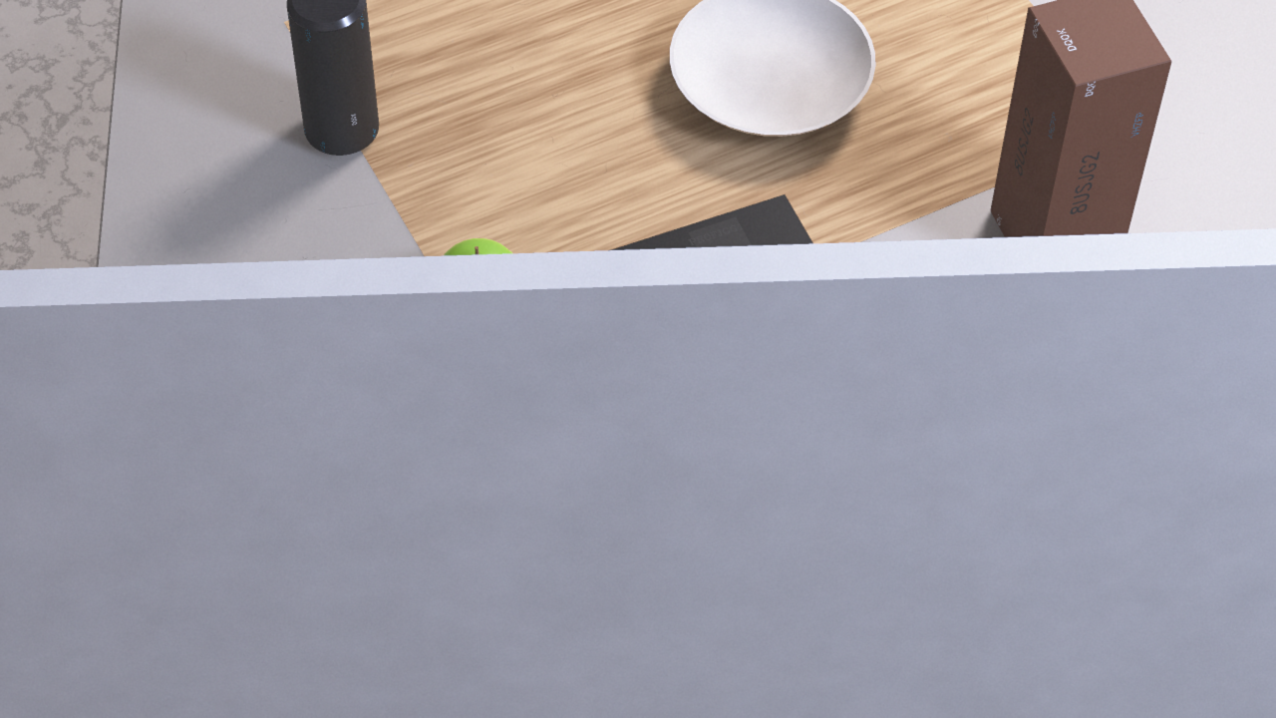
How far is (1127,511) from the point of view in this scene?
1.298 metres

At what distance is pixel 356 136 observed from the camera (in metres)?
1.829

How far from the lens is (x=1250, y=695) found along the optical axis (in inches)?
57.47

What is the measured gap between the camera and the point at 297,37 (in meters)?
1.755

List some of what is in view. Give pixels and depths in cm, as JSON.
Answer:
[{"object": "can", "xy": [334, 74], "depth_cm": 177.3}, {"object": "bowl", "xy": [773, 63], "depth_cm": 189.6}]

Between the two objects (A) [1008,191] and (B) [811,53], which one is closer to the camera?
(A) [1008,191]

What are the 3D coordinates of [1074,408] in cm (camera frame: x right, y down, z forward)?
(20.3, 2.3, 122.3)

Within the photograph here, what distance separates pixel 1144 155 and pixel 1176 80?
0.214 meters

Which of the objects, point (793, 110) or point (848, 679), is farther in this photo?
point (793, 110)

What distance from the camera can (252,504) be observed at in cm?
125.4

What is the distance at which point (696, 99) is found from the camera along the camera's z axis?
1854 millimetres

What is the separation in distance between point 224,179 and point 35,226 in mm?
1179

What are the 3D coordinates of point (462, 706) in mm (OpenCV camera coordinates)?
(-96, 189, 1425)

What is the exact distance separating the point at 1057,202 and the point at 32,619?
734mm

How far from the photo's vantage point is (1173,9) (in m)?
1.938

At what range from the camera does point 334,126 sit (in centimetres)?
181.5

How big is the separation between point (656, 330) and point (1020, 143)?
0.638 m

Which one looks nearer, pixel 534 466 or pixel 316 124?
pixel 534 466
